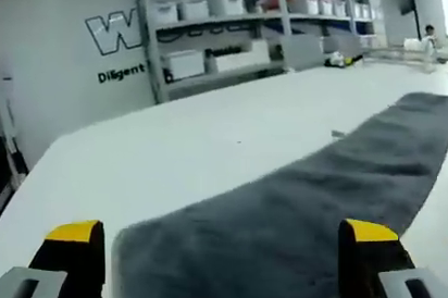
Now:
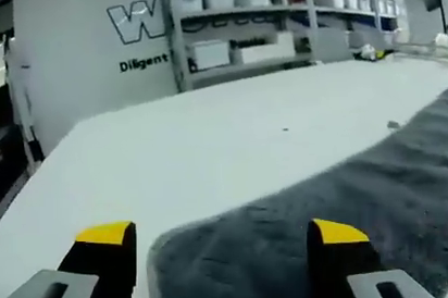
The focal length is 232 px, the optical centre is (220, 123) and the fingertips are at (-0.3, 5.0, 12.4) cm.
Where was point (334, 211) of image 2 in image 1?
[255, 213]
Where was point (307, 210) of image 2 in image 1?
[233, 211]
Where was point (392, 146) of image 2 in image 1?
[325, 155]
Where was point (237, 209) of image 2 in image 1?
[180, 210]
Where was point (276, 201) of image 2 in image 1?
[211, 204]
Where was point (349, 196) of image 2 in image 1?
[271, 201]
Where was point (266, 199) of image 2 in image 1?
[204, 202]
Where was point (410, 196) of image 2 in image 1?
[329, 201]
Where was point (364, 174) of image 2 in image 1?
[291, 182]
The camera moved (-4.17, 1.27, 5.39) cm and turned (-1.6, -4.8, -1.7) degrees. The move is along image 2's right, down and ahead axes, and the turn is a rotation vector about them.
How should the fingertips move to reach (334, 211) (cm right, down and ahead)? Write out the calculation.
In image 1: (255, 213)
Lens distortion: too large to triangulate
Estimated depth ≈ 16.1 cm
Right of the camera ≈ 9.2 cm
Down from the camera ≈ 7.2 cm
Offset = (right, down, depth) − fingertips = (9.2, 7.2, 16.1) − (-0.3, 5.0, 12.4) = (9.5, 2.2, 3.7) cm
Between the fingers? no
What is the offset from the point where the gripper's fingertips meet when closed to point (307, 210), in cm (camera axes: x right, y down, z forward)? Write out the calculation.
In image 1: (233, 211)
Lens distortion: too large to triangulate
Estimated depth ≈ 17.1 cm
Right of the camera ≈ 7.1 cm
Down from the camera ≈ 7.2 cm
Offset = (right, down, depth) − fingertips = (7.1, 7.2, 17.1) − (-0.3, 5.0, 12.4) = (7.4, 2.2, 4.7) cm
Between the fingers? no
